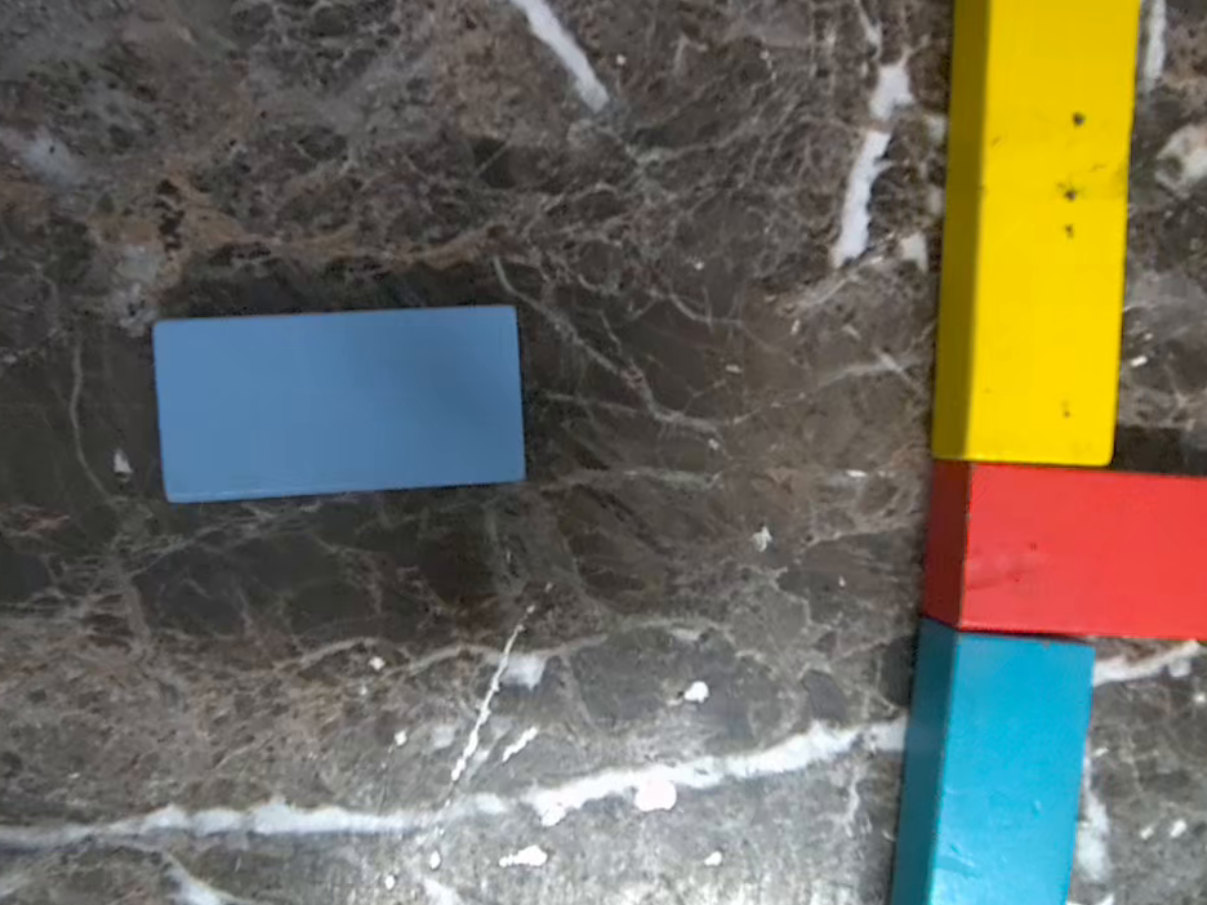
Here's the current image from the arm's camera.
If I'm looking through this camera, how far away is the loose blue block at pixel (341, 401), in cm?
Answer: Looks like 14.8 cm.
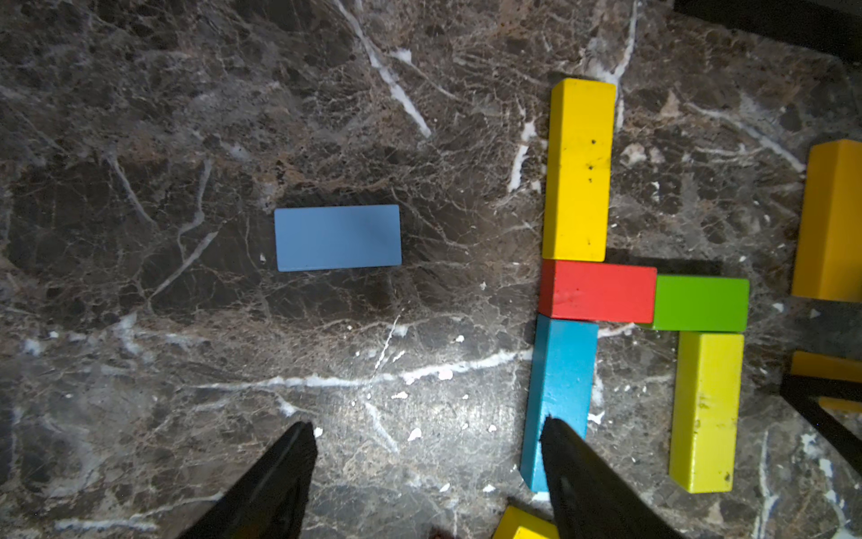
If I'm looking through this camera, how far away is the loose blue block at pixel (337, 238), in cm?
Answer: Looks like 14.9 cm.
